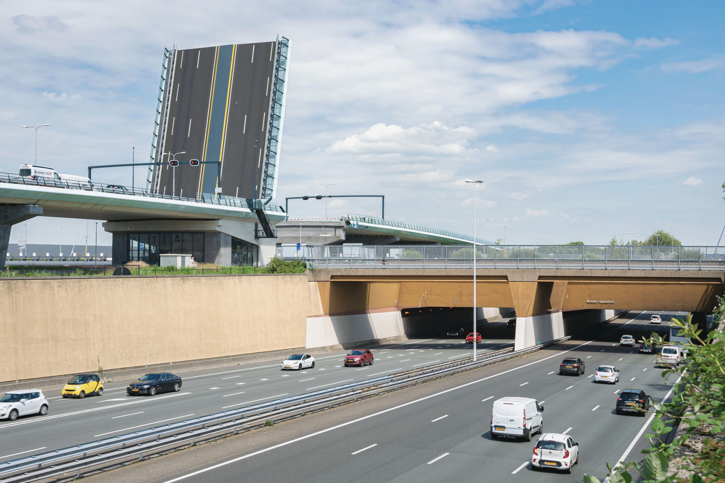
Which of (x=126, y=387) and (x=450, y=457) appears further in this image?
(x=126, y=387)

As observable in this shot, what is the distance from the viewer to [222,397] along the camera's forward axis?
106 ft

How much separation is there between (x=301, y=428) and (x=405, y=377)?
11590 millimetres

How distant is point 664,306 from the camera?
68.6 meters

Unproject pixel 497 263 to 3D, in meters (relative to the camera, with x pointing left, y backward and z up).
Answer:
(-11.75, -55.90, -1.91)

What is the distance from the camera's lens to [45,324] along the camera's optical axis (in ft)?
118

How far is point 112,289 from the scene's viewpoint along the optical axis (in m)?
40.3

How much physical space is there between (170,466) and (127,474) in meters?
1.28

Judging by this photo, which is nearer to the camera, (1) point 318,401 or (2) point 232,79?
(1) point 318,401

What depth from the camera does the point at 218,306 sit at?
47707mm

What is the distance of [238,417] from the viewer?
78.5 feet

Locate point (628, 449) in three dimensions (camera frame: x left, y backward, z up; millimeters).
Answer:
(-9007, -21717, -7056)

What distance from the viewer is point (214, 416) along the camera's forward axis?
2192 cm

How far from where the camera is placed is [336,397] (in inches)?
1147

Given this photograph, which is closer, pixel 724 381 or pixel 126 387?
pixel 724 381

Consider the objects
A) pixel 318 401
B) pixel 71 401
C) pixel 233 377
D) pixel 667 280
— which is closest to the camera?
pixel 318 401

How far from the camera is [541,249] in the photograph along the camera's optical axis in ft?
178

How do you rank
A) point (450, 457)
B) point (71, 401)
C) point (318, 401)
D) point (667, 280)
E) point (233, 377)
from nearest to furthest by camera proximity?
point (450, 457) → point (318, 401) → point (71, 401) → point (233, 377) → point (667, 280)

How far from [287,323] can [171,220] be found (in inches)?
654

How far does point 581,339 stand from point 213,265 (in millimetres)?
41973

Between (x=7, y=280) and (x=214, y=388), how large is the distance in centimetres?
1253

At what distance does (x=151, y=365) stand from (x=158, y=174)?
21.7 m

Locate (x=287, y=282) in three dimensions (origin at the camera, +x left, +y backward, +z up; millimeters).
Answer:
(6463, -54787, -3544)
